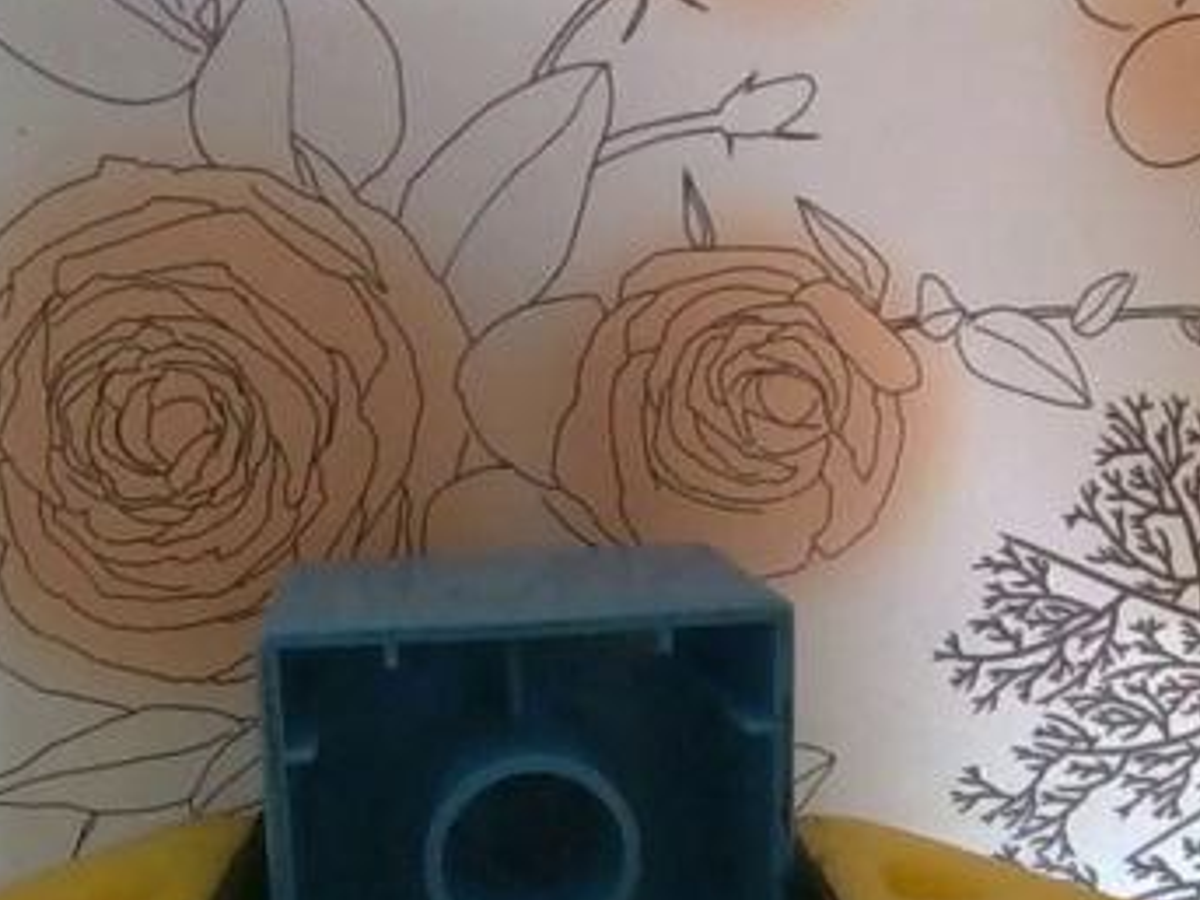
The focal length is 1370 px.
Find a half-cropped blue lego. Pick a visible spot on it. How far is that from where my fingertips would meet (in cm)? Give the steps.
Where the fingertips would meet: at (524, 879), depth: about 9.4 cm
Half-cropped blue lego: at (530, 747), depth: about 8.4 cm
Ahead = object depth - fingertip depth = 8.4 - 9.4 = -1.0 cm
Right of the fingertips: about 0.0 cm
Down from the fingertips: about -1.2 cm
Straight-line distance = sqrt(ahead^2 + right^2 + down^2) = sqrt((-1.0)^2 + 0.0^2 + (-1.2)^2) = 1.6 cm
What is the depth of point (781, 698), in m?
0.083
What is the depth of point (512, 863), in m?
0.090
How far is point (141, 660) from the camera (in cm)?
10.1
